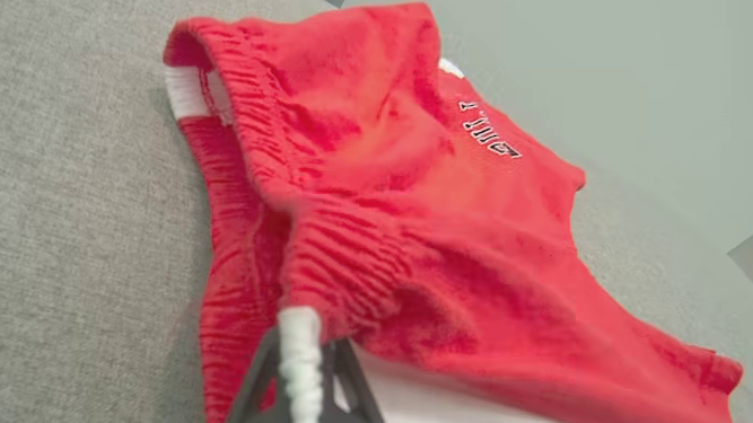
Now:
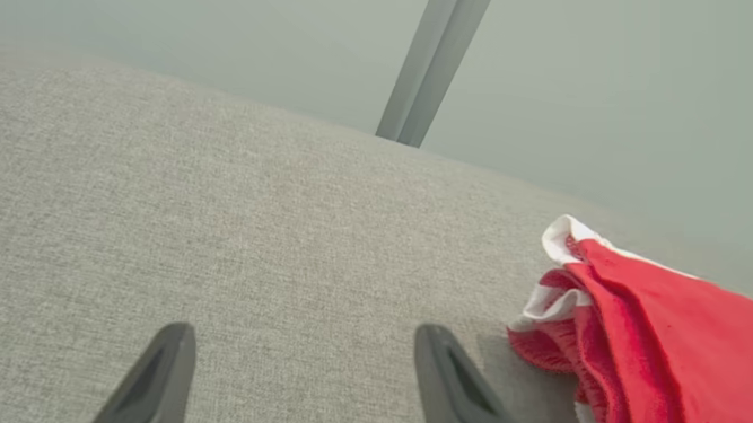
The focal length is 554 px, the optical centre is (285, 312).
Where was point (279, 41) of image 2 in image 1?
out of view
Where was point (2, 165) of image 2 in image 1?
out of view
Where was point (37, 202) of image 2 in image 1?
out of view
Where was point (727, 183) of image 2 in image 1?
[592, 114]
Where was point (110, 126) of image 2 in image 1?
out of view
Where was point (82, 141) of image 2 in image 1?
out of view
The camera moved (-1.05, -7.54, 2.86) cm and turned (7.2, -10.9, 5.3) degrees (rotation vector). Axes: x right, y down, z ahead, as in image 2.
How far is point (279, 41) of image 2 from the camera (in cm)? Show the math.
In image 1: out of view, so can't triangulate
Estimated depth ~ 64.6 cm
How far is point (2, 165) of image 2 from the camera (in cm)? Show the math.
In image 1: out of view, so can't triangulate
Estimated depth ~ 24.0 cm
